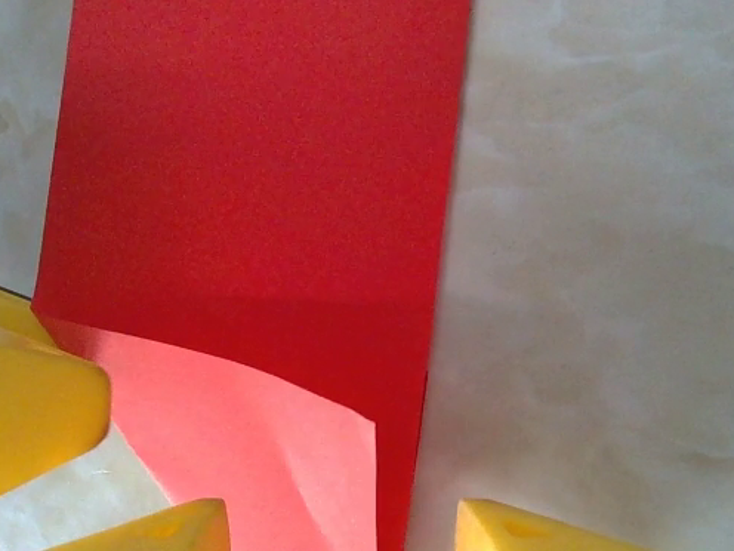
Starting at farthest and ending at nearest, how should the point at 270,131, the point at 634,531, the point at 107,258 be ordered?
the point at 107,258
the point at 270,131
the point at 634,531

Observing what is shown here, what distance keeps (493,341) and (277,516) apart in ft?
0.23

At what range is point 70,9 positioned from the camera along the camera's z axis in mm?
203

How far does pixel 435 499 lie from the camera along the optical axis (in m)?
0.13

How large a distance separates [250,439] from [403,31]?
10.8cm

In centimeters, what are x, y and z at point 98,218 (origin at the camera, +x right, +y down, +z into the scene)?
(-8.4, -1.8, 17.9)

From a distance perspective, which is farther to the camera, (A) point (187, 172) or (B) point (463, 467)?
(A) point (187, 172)

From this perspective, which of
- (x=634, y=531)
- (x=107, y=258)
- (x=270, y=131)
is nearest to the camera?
(x=634, y=531)

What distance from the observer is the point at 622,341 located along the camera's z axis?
0.387 ft

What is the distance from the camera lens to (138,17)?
18.2 centimetres

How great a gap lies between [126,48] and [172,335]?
9.3 cm

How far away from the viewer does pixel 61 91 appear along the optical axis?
20.2 centimetres

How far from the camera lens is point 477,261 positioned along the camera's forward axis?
0.434 ft

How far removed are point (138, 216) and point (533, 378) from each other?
120 mm

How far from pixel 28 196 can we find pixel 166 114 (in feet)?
0.25

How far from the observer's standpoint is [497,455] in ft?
0.41

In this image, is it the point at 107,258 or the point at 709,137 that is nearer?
the point at 709,137

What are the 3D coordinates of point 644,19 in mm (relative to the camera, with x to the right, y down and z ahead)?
(55, -51, 121)

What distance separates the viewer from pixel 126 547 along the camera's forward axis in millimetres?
70

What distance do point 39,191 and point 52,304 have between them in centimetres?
4.7

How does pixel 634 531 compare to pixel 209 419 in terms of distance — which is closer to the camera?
pixel 634 531

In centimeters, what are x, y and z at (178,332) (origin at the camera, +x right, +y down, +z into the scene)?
(-5.4, 1.6, 16.2)

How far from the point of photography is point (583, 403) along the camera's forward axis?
0.12 meters
